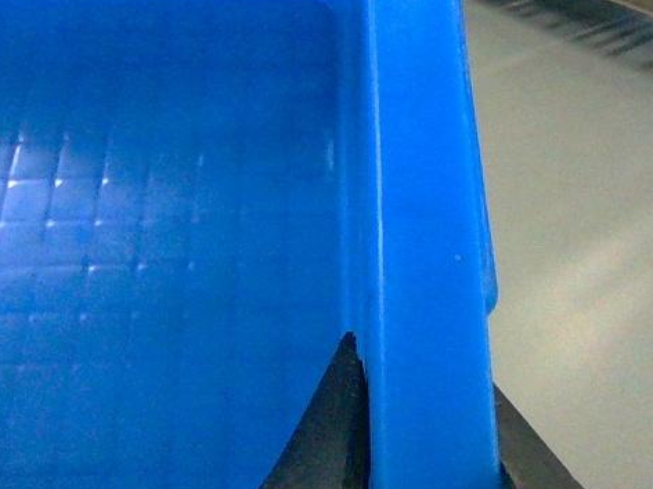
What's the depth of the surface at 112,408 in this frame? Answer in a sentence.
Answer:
The surface at 112,408 sits 21.9 cm from the camera.
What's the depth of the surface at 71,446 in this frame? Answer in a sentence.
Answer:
The surface at 71,446 sits 21.6 cm from the camera.
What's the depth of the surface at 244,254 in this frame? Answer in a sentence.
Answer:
The surface at 244,254 sits 23.9 cm from the camera.
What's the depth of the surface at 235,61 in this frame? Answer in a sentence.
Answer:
The surface at 235,61 sits 26.7 cm from the camera.
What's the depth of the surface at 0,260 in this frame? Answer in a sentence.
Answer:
The surface at 0,260 sits 25.1 cm from the camera.
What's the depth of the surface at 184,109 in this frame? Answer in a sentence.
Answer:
The surface at 184,109 sits 26.0 cm from the camera.
